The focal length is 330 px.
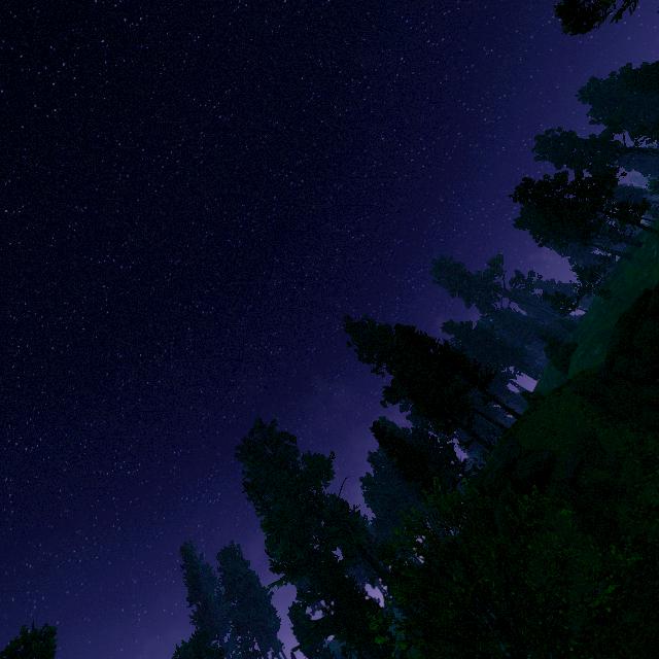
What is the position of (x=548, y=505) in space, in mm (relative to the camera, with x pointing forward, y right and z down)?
(23062, 15315, 12288)

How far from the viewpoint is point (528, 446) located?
85.4 feet

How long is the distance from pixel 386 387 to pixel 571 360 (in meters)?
35.9

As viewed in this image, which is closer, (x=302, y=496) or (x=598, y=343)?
(x=598, y=343)

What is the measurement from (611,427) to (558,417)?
363 cm

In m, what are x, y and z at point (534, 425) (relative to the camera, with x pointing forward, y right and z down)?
(26.34, 16.42, 7.70)

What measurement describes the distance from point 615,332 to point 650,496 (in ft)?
34.8

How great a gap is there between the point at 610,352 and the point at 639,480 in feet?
27.7

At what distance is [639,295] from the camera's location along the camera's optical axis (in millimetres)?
22141

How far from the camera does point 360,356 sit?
7075cm

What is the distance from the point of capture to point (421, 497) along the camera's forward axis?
7962 cm

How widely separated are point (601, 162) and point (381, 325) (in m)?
63.0

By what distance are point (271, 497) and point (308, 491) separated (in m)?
8.53

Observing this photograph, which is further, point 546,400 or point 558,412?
point 546,400

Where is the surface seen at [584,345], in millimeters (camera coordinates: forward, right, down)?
(60844, 47059, 2947)

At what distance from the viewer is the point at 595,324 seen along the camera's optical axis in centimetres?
6394

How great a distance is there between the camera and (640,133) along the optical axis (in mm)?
69938

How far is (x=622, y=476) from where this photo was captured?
19297 mm

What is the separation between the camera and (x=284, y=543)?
2746 inches

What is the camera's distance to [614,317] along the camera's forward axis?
191 feet

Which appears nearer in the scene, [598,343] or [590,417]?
[590,417]

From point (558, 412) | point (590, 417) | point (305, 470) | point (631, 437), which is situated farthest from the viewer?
point (305, 470)

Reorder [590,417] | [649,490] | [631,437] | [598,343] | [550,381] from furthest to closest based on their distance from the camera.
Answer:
[550,381] → [598,343] → [590,417] → [631,437] → [649,490]
